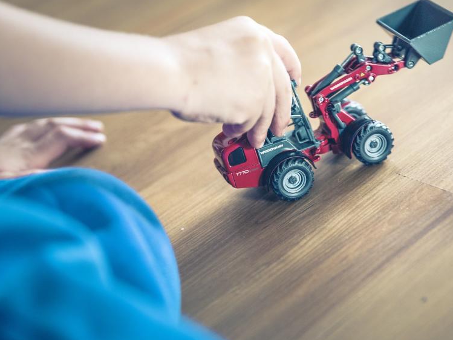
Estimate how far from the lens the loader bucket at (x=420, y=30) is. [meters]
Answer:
0.444
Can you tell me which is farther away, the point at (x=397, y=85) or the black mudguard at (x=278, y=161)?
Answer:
point at (x=397, y=85)
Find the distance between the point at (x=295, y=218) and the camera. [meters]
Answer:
0.426
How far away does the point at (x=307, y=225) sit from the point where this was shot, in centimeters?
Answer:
42.1
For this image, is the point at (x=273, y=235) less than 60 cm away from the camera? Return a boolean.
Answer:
true
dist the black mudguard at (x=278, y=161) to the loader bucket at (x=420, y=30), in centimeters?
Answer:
8.8
